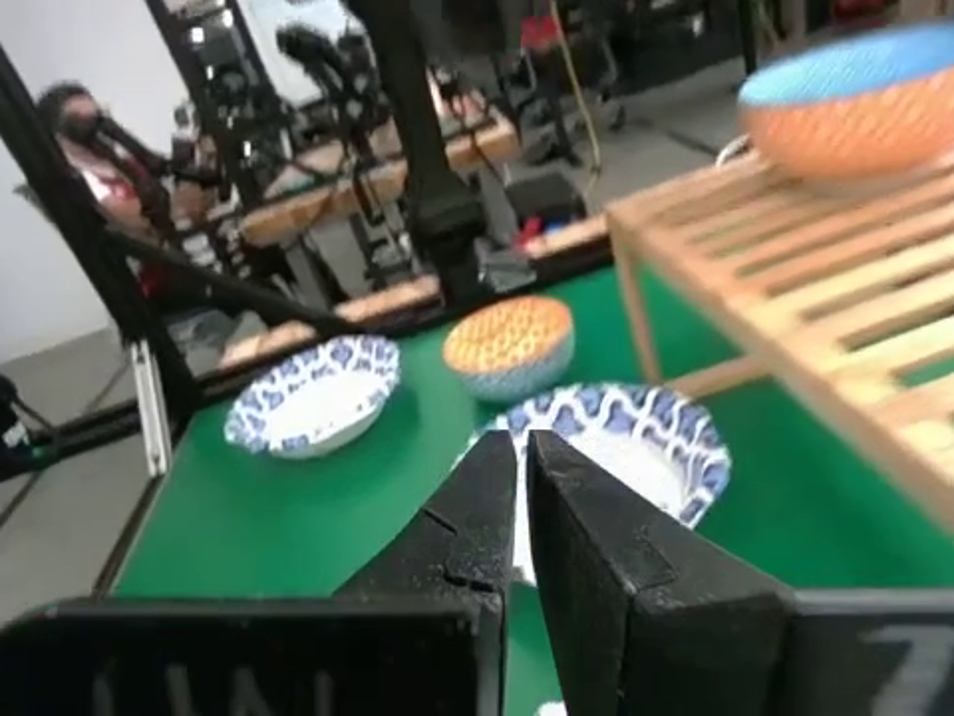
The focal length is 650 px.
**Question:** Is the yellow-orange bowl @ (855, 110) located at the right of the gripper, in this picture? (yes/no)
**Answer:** Yes.

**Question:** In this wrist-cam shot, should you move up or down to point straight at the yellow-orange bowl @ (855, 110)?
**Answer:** Up.

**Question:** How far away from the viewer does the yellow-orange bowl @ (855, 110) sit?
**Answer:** About 298 millimeters.

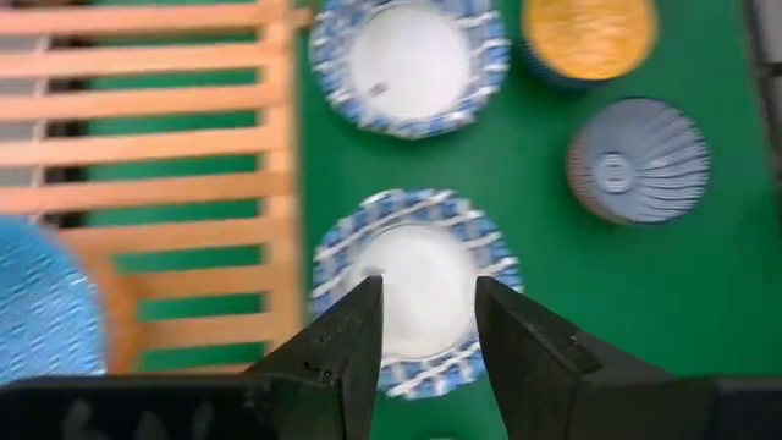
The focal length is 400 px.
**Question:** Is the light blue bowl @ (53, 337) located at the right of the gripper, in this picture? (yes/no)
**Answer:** No.

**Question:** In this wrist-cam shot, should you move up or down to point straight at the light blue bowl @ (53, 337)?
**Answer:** Down.

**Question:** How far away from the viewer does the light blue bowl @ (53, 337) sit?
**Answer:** About 173 millimeters.

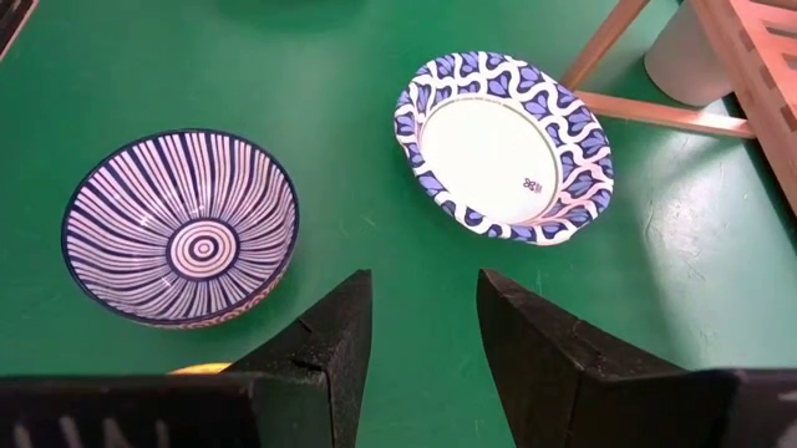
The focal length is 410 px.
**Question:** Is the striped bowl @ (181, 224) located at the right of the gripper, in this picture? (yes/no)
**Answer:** No.

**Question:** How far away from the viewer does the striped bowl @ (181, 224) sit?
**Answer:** About 264 millimeters.

